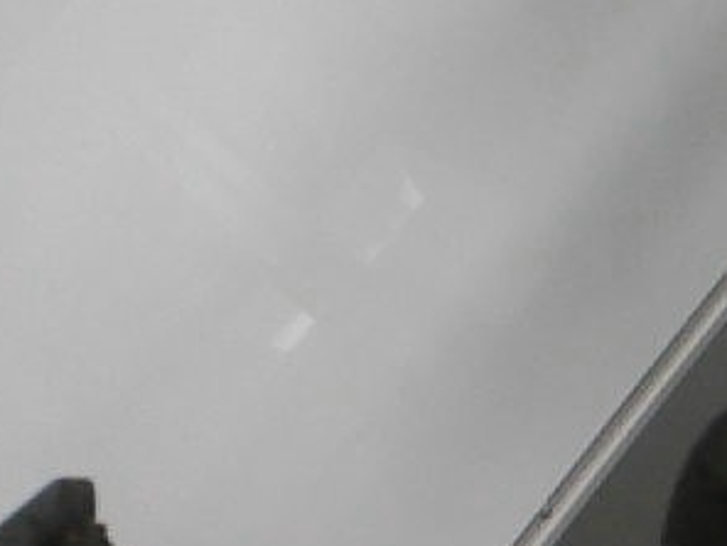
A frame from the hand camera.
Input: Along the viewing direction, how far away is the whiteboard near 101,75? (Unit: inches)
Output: 12.8
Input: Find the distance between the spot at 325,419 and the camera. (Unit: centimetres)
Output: 39.2
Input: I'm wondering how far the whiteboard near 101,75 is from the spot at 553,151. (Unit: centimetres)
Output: 16.5
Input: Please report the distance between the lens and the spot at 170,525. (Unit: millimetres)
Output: 370
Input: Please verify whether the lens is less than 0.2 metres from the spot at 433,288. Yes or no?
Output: no
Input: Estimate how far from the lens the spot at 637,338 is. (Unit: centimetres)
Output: 46.7
